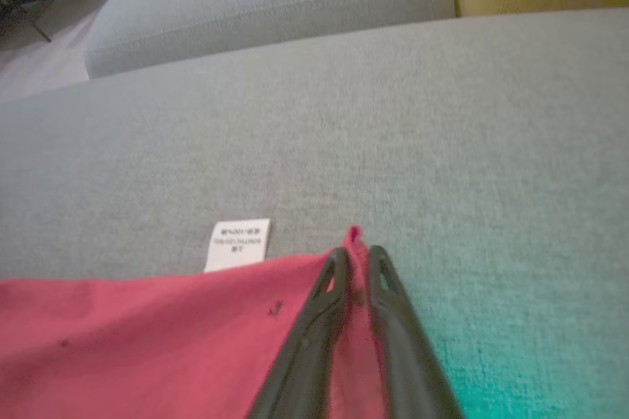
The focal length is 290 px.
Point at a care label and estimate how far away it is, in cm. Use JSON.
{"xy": [237, 244], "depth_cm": 12.5}
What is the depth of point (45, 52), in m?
1.32
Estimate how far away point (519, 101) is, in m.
0.15
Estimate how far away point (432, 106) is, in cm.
15.1
